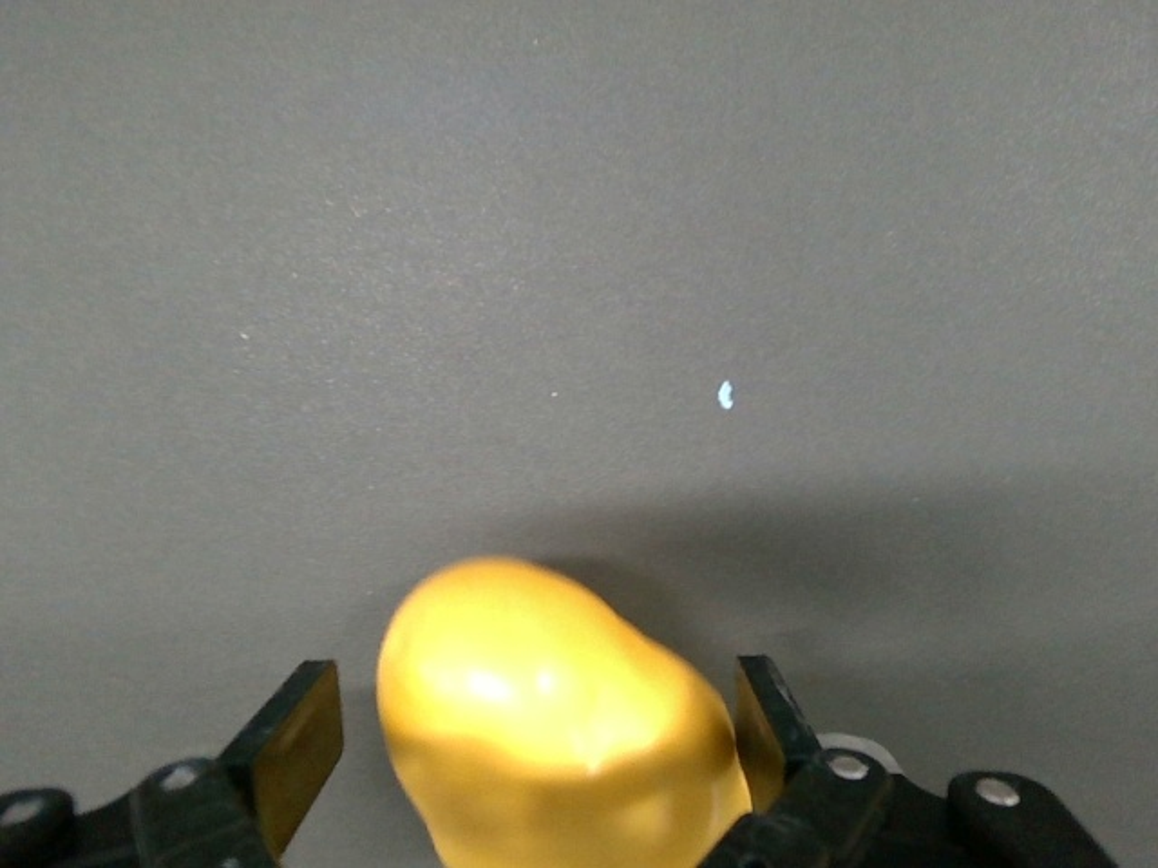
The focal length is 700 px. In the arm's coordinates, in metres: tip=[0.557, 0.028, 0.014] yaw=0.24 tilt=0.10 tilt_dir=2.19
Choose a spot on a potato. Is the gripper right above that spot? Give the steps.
Potato: pixel (552, 715)
Where the gripper would land: (540, 706)
Gap right in the picture: about 0.006 m
Gap up in the picture: about 0.010 m
Picture right, in the arm's axes = (cos(yaw), sin(yaw)) = (cos(0.24), sin(0.24)) = (0.971, 0.238)
Picture up, in the arm's axes = (-sin(yaw), cos(yaw)) = (-0.238, 0.971)
Move = gap right * picture right + gap up * picture up = 0.006 * (0.971, 0.238) + 0.010 * (-0.238, 0.971) = (0.003, 0.011) m
Goal = tip + move = (0.557, 0.028) + (0.003, 0.011) = (0.560, 0.039) m
Length of the move = sqrt(0.003^2 + 0.011^2) = 0.011 m
Lined up (within 0.02 m)? 0.011 < 0.02, so yes
